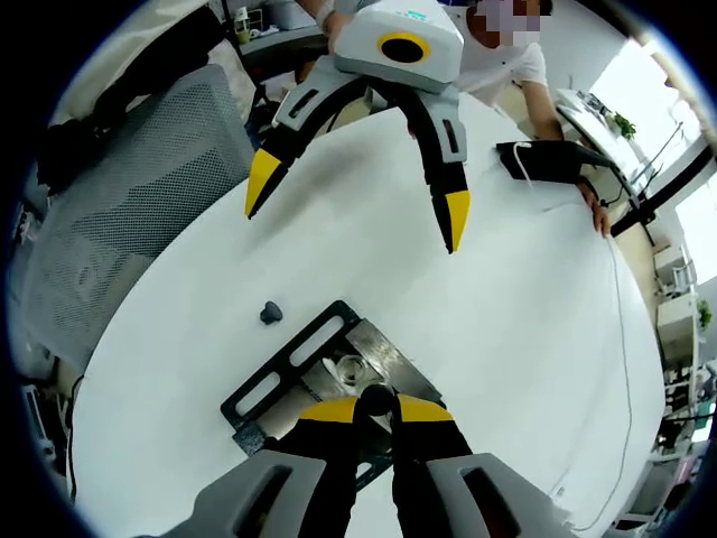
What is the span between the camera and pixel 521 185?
29.2 cm

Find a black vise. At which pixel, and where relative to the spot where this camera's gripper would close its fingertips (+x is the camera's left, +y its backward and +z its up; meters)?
(273, 386), offset (0.085, -0.050, -0.024)

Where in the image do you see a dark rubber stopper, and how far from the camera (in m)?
(376, 398), 0.117 m

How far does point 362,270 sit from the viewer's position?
0.22 metres

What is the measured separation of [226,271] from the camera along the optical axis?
0.654 ft

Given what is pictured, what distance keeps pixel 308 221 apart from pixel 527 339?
26.4cm

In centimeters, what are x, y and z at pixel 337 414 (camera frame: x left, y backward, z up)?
(1.3, -8.3, -5.1)

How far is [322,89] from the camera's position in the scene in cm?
11.7

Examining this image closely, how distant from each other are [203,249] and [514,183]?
42.1 cm

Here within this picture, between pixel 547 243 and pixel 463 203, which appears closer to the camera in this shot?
pixel 463 203

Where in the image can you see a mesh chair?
(147,191)

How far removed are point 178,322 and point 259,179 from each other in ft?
0.54

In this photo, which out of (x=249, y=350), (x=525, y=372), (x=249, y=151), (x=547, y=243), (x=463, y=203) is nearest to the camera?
(x=463, y=203)

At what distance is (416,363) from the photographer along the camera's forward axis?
19.6 cm

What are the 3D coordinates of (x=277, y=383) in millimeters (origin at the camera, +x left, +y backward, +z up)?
(78, -176, -84)

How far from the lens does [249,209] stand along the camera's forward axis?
142mm

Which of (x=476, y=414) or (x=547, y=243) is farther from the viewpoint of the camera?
(x=547, y=243)

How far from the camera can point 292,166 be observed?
24.6 centimetres

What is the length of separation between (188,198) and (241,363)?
0.709ft

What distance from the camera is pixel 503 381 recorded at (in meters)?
0.20
